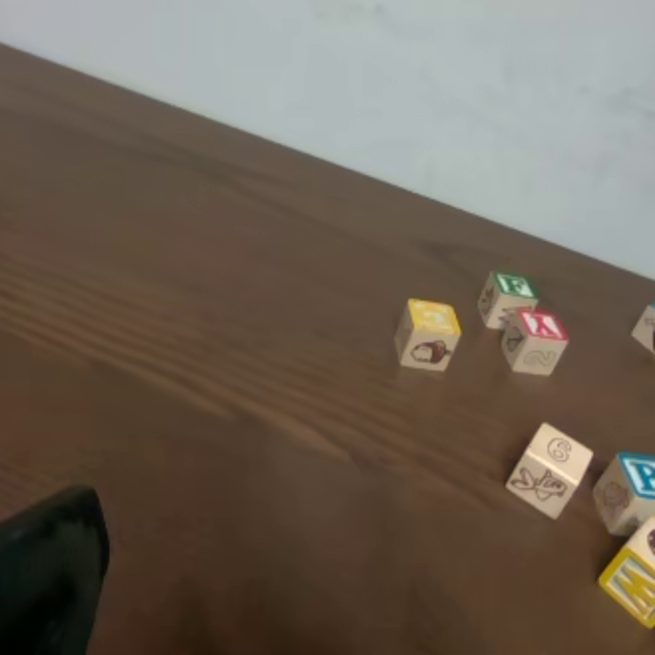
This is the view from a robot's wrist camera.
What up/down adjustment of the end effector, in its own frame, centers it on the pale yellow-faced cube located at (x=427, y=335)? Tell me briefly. Go 11.8 cm down.
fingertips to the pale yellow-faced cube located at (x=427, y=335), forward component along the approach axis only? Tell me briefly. Close to 26.6 cm.
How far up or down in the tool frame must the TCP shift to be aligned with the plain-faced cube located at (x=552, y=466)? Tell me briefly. Move 14.1 cm down.
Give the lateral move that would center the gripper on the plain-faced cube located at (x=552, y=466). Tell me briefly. From here, 6.7 cm right.
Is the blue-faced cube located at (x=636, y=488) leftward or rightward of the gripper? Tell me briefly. Right.
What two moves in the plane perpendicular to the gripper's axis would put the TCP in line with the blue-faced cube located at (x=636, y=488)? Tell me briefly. Move 11.0 cm right and 15.6 cm down.
